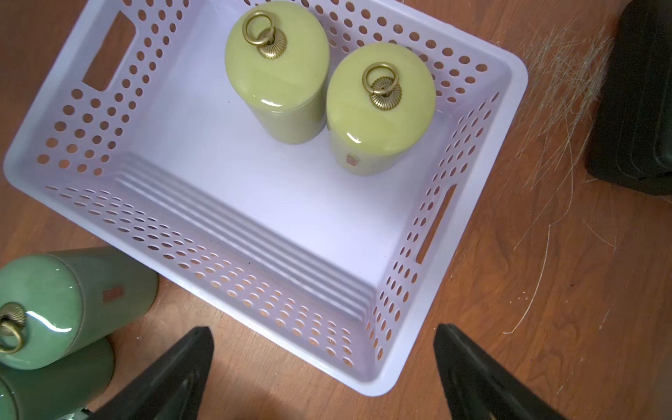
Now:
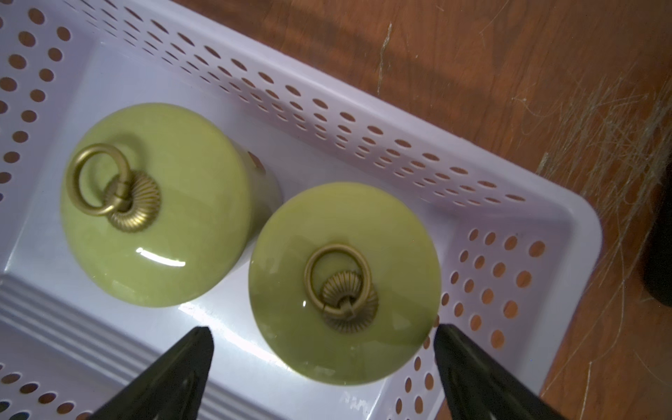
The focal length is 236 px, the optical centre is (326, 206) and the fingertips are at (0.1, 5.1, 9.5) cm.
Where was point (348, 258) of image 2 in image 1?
[388, 71]
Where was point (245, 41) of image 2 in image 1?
out of view
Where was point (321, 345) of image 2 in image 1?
[368, 119]
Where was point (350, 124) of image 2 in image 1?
[382, 29]
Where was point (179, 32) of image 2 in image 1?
out of view
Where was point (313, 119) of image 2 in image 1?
[357, 34]
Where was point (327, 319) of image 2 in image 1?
[372, 98]
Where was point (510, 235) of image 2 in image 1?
[482, 103]
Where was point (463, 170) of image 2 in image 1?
[450, 50]
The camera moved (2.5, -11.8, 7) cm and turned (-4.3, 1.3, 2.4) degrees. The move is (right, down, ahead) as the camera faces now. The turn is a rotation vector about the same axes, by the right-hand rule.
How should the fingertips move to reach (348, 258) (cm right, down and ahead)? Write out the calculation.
In image 1: (388, 71)
Lens distortion: small, but non-square pixels can throw off triangulation
Depth ~ 8.6 cm
Right of the camera = (x - centre x) * depth / focal length = (348 - 326) * 8.6 / 236 = 0.8 cm
Down from the camera = (y - centre y) * depth / focal length = (258 - 206) * 8.6 / 236 = 1.9 cm
Offset = (right, down, depth) - fingertips = (0.8, 1.9, 8.6) - (0.1, 5.1, 9.5) = (0.7, -3.2, -0.9) cm
Between the fingers? no
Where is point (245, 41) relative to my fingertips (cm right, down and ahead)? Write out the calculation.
In image 1: out of view, so can't triangulate
Depth ~ 10.5 cm
Right of the camera ~ -3.6 cm
Down from the camera ~ -6.9 cm
Offset = (right, down, depth) - fingertips = (-3.6, -6.9, 10.5) - (0.1, 5.1, 9.5) = (-3.7, -12.0, 1.0) cm
Between the fingers? no
